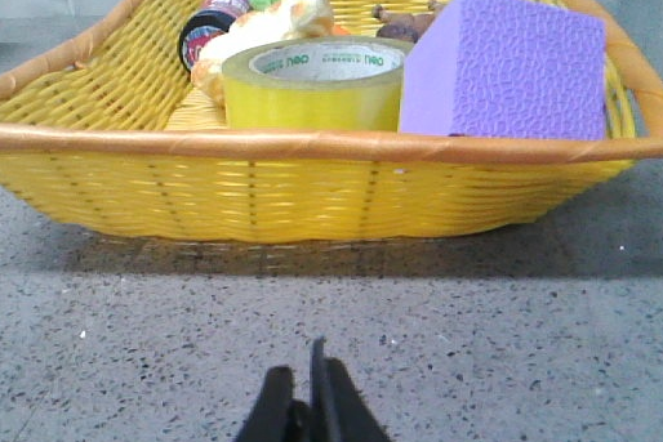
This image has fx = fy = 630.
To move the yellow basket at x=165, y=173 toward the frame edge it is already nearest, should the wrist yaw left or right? right
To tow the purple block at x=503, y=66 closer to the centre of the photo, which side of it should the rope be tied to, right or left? left
